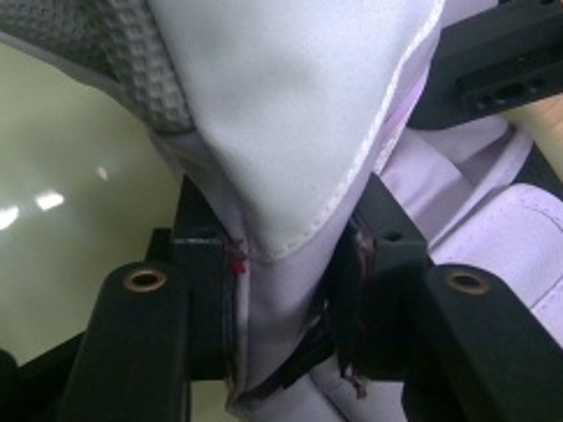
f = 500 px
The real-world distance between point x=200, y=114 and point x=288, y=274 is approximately three centimetres.
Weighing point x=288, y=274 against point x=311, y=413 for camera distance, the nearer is point x=288, y=274.
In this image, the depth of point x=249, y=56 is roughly six centimetres.
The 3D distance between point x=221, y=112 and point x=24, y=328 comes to fifteen centimetres.
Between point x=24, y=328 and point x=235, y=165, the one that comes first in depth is point x=235, y=165.
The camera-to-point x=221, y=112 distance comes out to seven centimetres.
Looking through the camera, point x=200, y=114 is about seven centimetres away.
